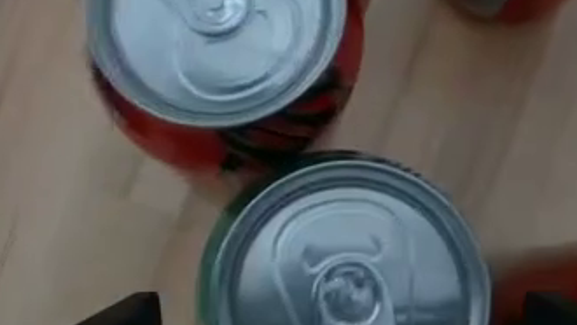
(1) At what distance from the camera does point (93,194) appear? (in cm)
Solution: 23.7cm
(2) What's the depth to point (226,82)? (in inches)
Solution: 4.6in
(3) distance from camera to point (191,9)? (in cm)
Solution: 11.9cm
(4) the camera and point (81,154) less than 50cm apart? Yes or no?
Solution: yes
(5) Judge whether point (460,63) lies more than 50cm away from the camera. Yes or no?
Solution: no
